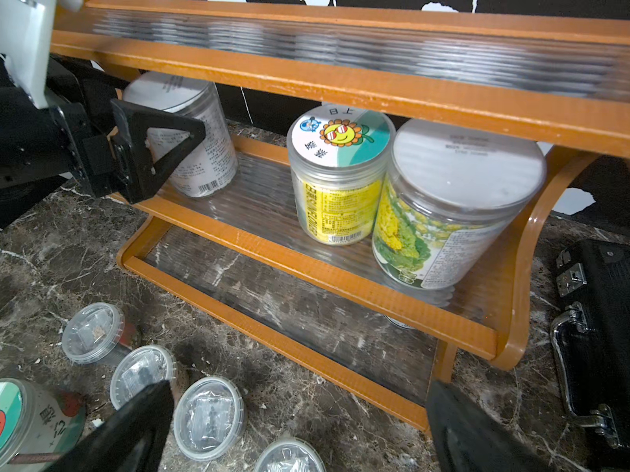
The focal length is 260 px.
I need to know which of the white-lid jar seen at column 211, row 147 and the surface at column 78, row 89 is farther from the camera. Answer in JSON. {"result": "white-lid jar seen at column 211, row 147"}
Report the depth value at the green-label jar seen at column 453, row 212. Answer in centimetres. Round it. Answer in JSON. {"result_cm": 15}
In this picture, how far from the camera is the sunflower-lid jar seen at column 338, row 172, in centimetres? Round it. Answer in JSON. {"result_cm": 19}
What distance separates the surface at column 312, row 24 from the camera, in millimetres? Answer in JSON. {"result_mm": 204}
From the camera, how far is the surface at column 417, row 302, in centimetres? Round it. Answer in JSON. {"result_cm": 22}
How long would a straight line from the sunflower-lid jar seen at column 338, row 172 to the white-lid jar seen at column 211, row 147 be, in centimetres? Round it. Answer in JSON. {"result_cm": 16}
